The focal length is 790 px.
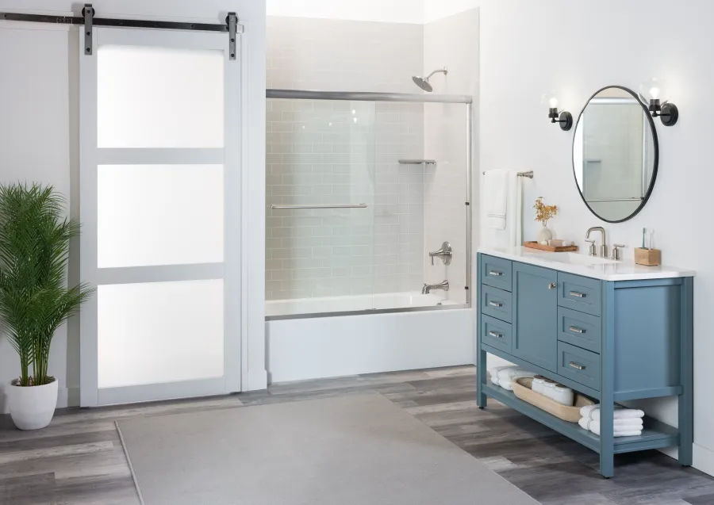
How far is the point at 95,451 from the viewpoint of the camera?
3.58 m

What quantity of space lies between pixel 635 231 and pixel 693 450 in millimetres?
1006

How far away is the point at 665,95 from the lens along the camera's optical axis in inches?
135

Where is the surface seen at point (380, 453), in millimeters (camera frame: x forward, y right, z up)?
(3516, 104, -895)

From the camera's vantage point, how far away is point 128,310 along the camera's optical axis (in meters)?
4.37

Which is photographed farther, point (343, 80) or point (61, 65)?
point (343, 80)

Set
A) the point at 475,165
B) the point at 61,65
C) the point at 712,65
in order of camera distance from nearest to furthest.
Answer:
the point at 712,65
the point at 61,65
the point at 475,165

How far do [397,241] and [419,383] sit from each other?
0.93m

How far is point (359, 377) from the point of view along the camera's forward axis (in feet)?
15.9

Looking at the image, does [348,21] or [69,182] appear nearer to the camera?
[69,182]

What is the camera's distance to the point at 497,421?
3.99 meters

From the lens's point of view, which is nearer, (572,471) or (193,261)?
(572,471)

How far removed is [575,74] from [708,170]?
107 cm

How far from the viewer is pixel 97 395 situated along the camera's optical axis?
4.30 metres

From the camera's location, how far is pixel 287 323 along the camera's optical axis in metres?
4.76

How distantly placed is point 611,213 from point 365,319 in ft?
5.68

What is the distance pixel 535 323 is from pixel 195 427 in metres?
1.73

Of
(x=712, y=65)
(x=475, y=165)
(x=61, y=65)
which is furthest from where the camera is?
(x=475, y=165)

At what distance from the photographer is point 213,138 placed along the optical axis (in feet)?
14.7

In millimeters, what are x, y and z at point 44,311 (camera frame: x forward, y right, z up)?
(3842, -1521, -290)

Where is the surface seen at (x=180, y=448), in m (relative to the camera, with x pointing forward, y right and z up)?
(3.58, -0.80, -0.89)

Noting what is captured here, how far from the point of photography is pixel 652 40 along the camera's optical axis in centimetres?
350

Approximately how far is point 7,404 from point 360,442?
1921 millimetres
